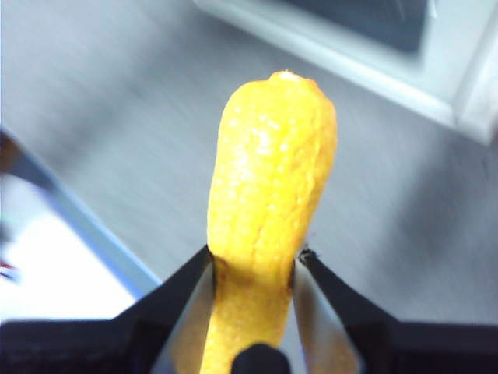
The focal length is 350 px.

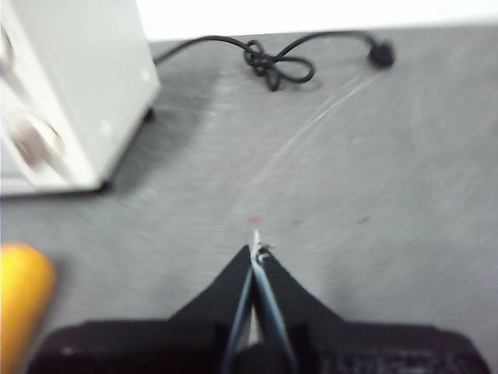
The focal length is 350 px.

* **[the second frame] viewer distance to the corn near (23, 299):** 9.1 in.
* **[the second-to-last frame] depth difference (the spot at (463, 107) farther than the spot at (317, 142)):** 6.2 in.
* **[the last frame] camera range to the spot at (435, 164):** 12.9 in.
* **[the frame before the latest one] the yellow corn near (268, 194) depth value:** 4.0 in.
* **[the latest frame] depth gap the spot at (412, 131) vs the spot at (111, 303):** 4.9 in.
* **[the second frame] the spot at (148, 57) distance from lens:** 16.5 in.
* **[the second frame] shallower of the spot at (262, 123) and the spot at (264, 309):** The spot at (264, 309).
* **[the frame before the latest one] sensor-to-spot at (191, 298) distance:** 3.6 in.
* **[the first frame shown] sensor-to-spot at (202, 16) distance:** 16.3 in.
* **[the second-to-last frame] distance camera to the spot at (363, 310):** 3.4 in.
